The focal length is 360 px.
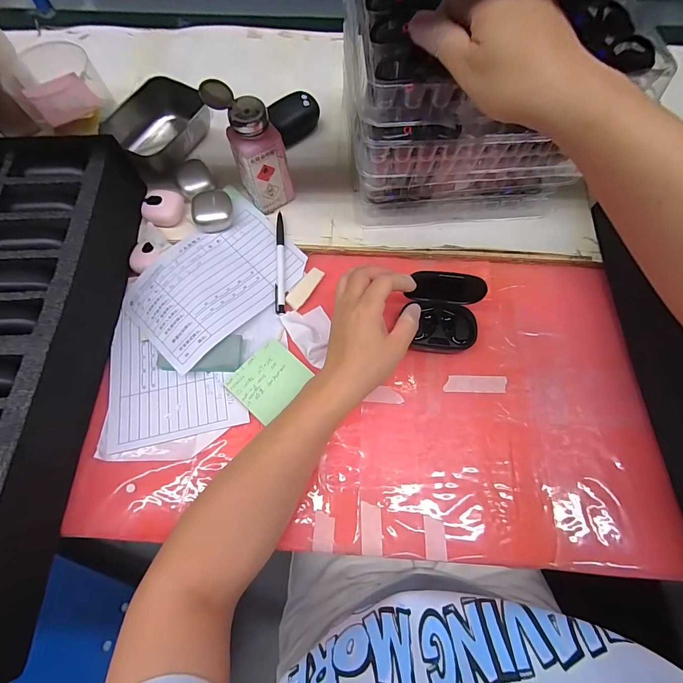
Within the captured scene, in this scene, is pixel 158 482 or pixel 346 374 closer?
pixel 346 374

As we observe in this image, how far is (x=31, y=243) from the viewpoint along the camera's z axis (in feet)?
1.241

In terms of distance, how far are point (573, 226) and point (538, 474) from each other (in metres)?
0.319

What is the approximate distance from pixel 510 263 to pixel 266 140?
0.336m

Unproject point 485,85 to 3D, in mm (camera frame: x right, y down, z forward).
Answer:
(98, -174, 240)

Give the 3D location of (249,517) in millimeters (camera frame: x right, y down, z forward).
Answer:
(-75, 145, 292)

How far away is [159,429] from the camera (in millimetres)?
375

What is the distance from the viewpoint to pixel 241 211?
0.472 metres

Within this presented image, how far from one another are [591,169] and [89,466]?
1.654 ft

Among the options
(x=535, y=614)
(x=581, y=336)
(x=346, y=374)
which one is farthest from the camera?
(x=581, y=336)

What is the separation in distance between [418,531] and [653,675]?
0.185 m

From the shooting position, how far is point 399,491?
35.5 cm

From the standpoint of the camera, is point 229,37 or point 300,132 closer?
point 300,132

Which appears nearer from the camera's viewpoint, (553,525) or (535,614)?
(535,614)

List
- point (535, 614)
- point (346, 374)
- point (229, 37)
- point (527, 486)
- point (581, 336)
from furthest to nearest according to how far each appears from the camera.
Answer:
point (229, 37), point (581, 336), point (527, 486), point (346, 374), point (535, 614)

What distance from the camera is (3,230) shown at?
0.388m

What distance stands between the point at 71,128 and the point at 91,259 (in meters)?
0.285

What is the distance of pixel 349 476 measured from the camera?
36.0cm

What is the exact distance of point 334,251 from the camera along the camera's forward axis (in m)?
0.465

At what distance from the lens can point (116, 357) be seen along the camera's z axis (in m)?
0.410

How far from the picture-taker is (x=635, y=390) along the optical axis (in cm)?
39.9

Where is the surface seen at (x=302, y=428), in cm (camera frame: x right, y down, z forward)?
(-3.4, 7.6, 31.3)

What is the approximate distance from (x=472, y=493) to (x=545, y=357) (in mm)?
181
